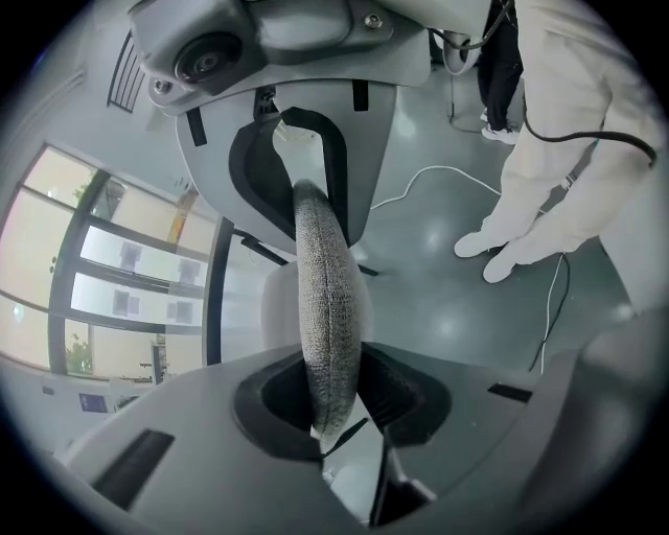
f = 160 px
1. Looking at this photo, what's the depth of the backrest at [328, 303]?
It's roughly 7.6 cm from the lens.
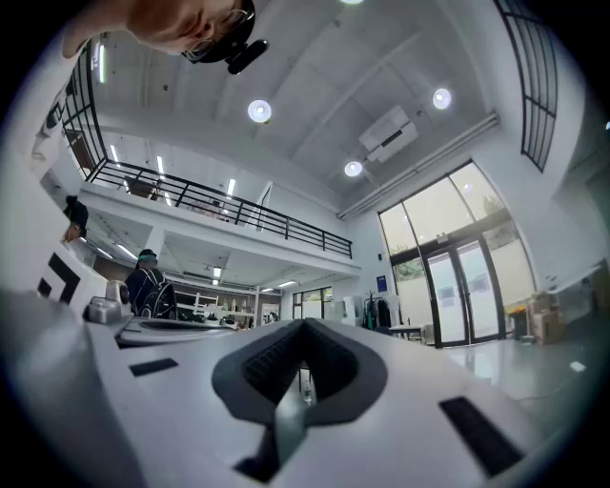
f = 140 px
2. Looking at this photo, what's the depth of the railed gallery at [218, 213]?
It's roughly 294.1 cm from the lens.
